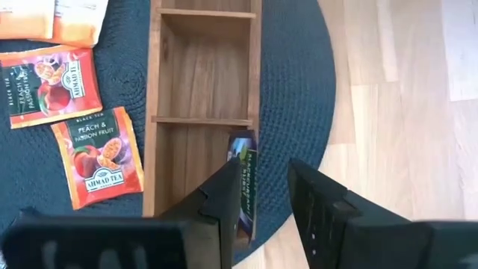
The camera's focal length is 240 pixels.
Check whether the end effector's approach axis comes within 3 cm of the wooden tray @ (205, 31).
no
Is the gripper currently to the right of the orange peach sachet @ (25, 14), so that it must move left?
yes
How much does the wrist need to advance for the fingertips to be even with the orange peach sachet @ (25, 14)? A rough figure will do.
14 cm along the approach axis.
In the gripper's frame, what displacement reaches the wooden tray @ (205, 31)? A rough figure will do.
The hand-frame displacement from the fingertips to the wooden tray @ (205, 31) is 4 cm to the left, 6 cm up and 12 cm forward.
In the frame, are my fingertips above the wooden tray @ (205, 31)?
No.
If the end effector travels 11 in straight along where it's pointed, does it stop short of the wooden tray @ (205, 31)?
no
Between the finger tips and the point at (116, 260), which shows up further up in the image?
In the image, the finger tips appear further up.
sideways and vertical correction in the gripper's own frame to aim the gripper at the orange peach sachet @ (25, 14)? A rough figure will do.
Move the gripper 20 cm to the left and 8 cm up.
